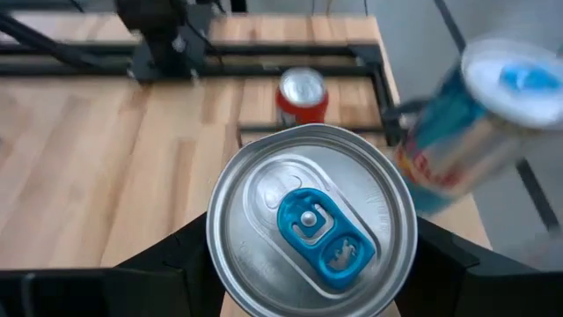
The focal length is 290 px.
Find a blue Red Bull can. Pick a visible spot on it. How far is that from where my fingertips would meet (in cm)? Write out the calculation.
Where the fingertips would meet: at (307, 209), depth ≈ 10.9 cm
Blue Red Bull can: at (493, 110), depth ≈ 11.4 cm
Forward = object depth − fingertip depth = 11.4 − 10.9 = 0.5 cm
Right of the fingertips ≈ 7.6 cm
Down from the fingertips ≈ -3.9 cm
Distance = √(forward² + right² + down²) = √(0.5² + 7.6² + (-3.9)²) = 8.6 cm
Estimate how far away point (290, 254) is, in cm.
7.8
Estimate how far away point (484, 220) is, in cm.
124.4
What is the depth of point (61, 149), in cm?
43.2
